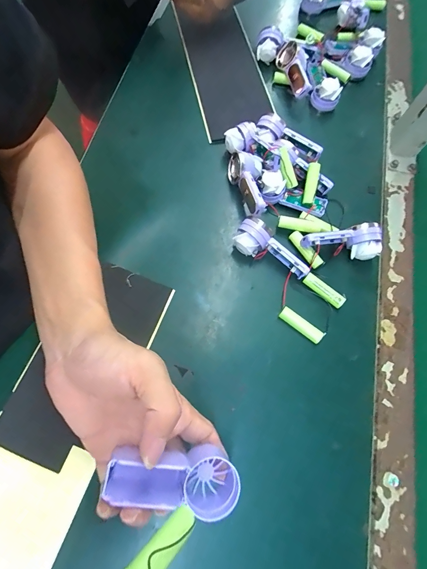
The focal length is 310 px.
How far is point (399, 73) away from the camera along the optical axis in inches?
25.26

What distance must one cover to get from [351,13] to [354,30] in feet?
0.11

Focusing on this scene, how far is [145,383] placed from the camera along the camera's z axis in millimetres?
196

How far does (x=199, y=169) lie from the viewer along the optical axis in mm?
424

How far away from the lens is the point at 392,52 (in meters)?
0.65

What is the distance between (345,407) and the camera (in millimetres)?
333

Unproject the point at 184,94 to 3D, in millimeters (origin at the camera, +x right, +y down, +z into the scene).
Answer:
(-47, -303, 480)

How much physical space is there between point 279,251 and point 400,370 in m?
0.18

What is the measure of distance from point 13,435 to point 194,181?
0.35 metres

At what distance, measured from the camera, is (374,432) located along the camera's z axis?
0.32 metres

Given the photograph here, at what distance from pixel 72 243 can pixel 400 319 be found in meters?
0.36

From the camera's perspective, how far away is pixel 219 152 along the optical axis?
0.43 m

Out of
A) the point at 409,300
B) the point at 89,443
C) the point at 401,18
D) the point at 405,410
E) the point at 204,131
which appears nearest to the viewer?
the point at 89,443

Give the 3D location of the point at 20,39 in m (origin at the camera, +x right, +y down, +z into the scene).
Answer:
(-0.159, -0.203, 0.243)

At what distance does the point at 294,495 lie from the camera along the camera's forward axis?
0.30 m

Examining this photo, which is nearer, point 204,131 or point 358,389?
point 358,389

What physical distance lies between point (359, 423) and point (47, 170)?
15.77 inches

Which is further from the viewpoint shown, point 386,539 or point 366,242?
point 366,242

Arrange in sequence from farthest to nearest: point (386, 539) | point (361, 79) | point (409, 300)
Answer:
point (361, 79) > point (409, 300) > point (386, 539)

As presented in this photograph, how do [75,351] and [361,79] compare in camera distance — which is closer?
[75,351]

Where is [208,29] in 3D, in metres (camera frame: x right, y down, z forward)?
(-0.010, -0.470, 0.547)

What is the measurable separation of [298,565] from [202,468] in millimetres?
136

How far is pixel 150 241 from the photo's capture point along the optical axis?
371 millimetres
